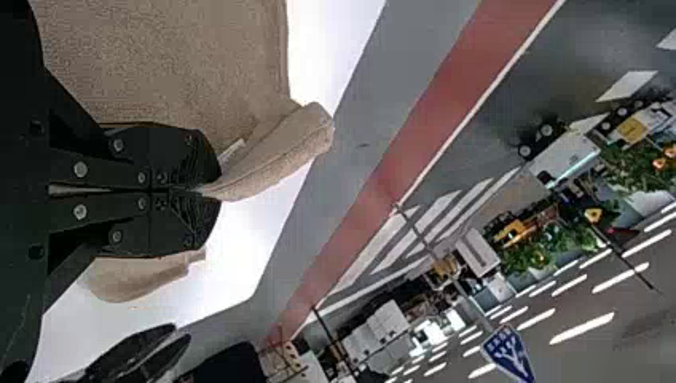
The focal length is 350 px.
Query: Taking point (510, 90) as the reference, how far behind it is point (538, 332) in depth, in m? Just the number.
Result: 4.38
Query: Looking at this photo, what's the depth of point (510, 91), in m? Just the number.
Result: 3.11
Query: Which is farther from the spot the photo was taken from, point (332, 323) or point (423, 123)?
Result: point (332, 323)
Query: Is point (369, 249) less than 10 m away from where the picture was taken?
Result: yes
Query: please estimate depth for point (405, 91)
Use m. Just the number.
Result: 2.15
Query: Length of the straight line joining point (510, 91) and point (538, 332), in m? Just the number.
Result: 6.55
